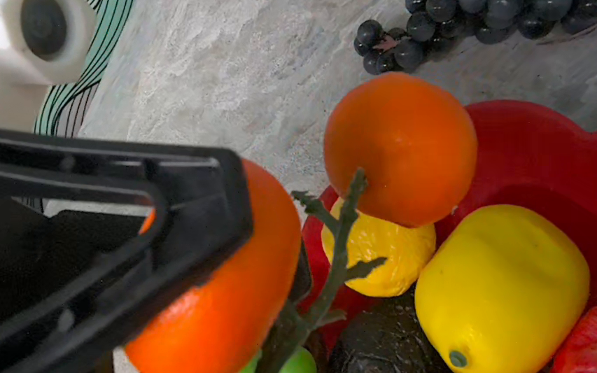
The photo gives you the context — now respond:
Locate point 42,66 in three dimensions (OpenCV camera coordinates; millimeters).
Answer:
(-81, -36, 139)

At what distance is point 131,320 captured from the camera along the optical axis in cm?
7.2

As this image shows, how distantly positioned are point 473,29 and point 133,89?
0.41 m

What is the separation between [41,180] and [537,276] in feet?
0.61

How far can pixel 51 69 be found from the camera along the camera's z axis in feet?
0.47

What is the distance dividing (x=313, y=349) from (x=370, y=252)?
0.172 feet

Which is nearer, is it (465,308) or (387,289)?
(465,308)

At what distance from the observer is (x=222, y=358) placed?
0.09 m

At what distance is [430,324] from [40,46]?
18.3cm

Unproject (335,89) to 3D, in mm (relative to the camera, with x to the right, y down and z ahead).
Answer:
(29, -74, 381)

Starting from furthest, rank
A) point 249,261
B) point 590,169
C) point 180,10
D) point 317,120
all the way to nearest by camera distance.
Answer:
point 180,10 → point 317,120 → point 590,169 → point 249,261

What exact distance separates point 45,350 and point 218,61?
44.6 centimetres

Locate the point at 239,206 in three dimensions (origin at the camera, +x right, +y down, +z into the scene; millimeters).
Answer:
(-9, 3, 75)

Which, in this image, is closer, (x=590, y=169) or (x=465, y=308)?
(x=465, y=308)

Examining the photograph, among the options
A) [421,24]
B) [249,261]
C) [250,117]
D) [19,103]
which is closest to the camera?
[249,261]

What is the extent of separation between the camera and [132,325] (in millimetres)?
73

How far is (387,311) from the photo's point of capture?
0.25 m

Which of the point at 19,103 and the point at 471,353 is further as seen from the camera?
the point at 471,353

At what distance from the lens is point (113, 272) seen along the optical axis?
73 mm

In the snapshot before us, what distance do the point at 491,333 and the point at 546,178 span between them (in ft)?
0.29

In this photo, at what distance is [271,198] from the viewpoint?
8.9cm

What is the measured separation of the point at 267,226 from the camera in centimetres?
8.6

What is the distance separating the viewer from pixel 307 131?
385mm
